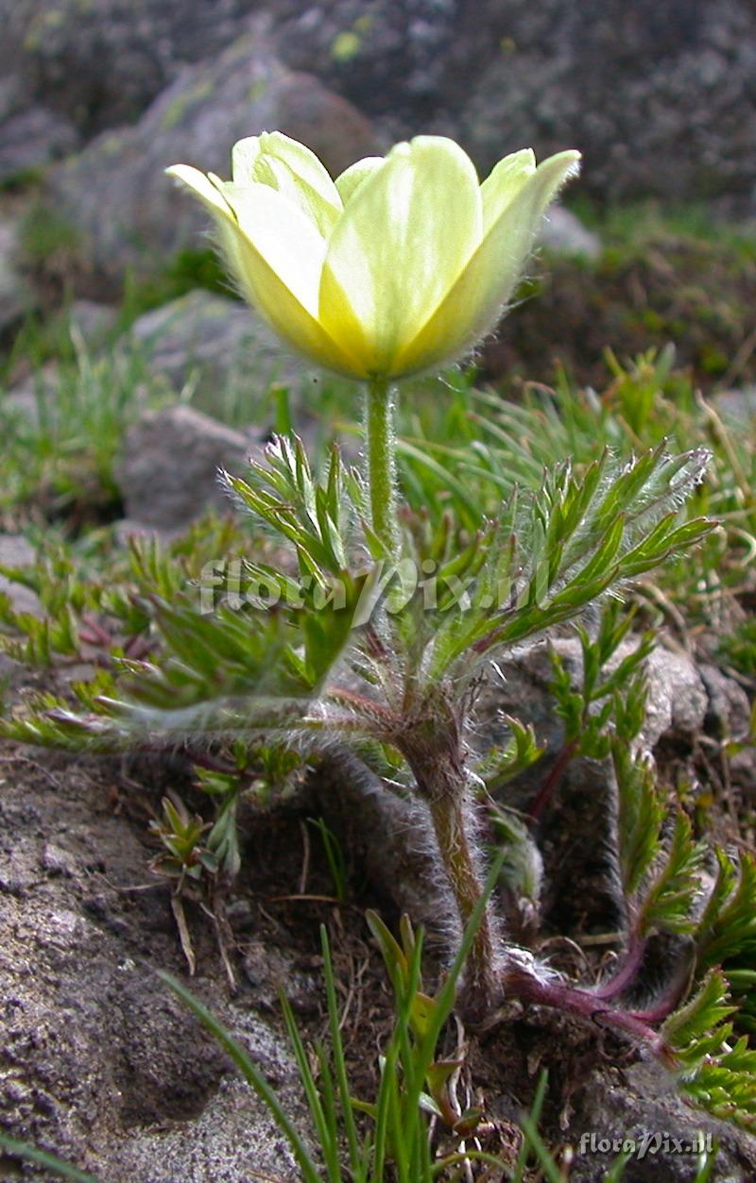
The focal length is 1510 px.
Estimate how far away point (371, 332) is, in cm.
20.0
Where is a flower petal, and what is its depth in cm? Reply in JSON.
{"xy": [401, 247], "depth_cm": 19.4}
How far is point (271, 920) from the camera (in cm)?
24.4
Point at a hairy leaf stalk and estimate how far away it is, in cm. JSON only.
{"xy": [462, 873], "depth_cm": 21.2}
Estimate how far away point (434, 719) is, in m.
0.20
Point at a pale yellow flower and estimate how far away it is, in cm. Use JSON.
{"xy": [377, 245], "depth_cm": 19.3}
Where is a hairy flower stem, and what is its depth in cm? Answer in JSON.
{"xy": [383, 465], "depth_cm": 21.0}
